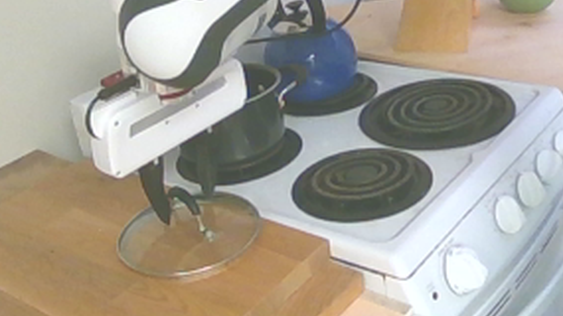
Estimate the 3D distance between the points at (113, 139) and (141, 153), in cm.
4.3
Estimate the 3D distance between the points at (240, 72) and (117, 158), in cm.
18.1
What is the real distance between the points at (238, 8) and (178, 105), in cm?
24.7
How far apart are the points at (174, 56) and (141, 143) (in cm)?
19.0
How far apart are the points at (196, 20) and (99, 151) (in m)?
0.228
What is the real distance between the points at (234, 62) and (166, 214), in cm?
19.1
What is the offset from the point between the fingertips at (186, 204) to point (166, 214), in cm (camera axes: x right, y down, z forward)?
-1.5, 0.6, -3.8
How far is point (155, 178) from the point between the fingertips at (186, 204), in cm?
7.9
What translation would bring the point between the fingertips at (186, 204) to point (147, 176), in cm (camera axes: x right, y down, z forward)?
-3.0, -4.1, -6.7
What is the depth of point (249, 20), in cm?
75.1
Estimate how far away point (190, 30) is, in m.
0.678
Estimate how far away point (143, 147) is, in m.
0.844
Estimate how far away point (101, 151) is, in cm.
81.4
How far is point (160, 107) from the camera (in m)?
0.854
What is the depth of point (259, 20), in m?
0.775
